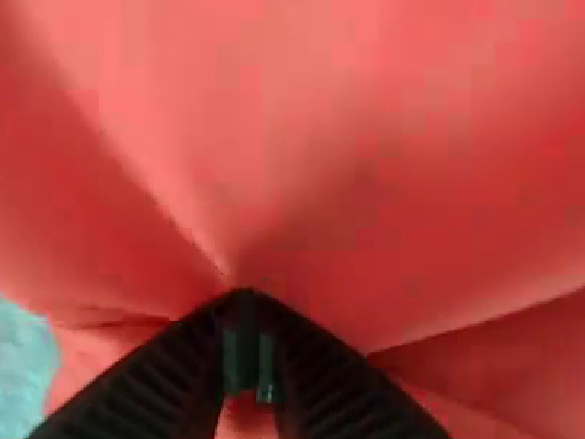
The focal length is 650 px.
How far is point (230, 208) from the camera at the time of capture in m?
0.117

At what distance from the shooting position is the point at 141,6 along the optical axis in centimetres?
10.0

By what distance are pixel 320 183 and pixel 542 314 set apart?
4.7cm

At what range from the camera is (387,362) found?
0.419 feet

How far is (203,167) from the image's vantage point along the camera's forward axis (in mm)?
113

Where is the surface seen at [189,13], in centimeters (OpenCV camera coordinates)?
(-1.6, -3.1, 10.0)

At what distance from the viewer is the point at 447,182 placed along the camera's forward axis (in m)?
0.106

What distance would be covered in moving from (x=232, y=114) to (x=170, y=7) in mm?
19

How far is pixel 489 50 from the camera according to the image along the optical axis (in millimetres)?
94

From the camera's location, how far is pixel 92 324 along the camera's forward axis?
131 millimetres

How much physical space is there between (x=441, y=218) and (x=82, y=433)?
64 mm

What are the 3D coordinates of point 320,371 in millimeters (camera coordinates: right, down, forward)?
(5, 25, 107)

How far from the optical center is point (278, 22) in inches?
3.86

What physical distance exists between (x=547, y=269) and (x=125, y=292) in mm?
77

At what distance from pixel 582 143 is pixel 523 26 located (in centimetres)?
2.1

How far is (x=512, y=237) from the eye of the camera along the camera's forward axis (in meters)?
0.109

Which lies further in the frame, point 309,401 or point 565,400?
point 565,400

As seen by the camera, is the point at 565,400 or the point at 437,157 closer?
the point at 437,157

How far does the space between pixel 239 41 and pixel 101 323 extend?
0.064 metres

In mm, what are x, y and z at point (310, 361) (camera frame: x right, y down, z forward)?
(3, 24, 109)
